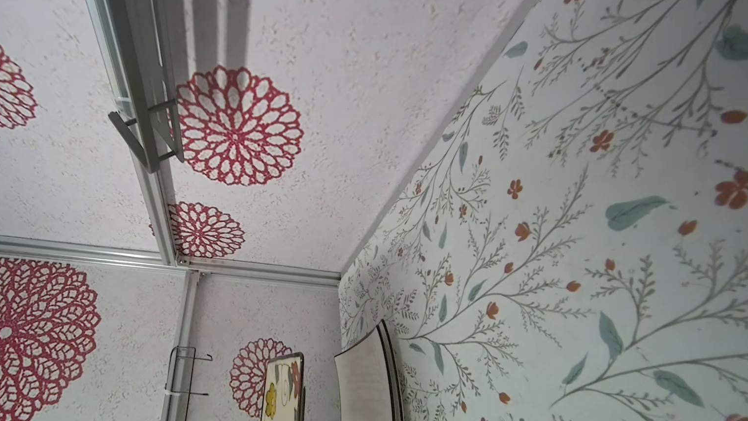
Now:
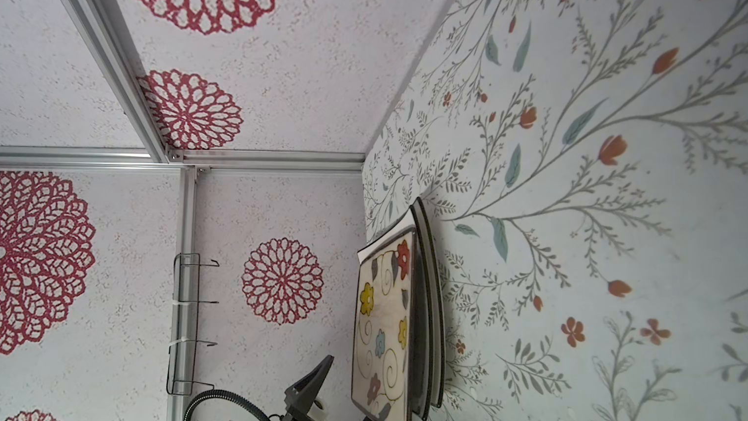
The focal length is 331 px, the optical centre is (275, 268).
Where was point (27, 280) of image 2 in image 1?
[27, 361]
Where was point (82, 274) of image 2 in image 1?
[81, 359]
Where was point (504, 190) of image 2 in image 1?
[438, 323]
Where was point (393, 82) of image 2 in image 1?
[363, 227]
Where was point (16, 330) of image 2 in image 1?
[5, 411]
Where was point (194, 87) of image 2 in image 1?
[211, 215]
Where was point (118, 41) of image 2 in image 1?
[162, 182]
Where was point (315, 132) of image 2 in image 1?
[302, 254]
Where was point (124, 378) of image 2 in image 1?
out of view
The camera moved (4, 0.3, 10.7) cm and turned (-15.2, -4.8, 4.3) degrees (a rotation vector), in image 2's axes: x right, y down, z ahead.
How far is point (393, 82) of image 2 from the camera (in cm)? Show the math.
Match in image 1: (363, 227)
Lens distortion: small, but non-square pixels can throw off triangulation
Depth by eye: about 51.6 cm
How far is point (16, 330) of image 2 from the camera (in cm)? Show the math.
Match in image 1: (5, 411)
Lens distortion: small, but non-square pixels can throw off triangulation
Depth by eye: about 63.8 cm
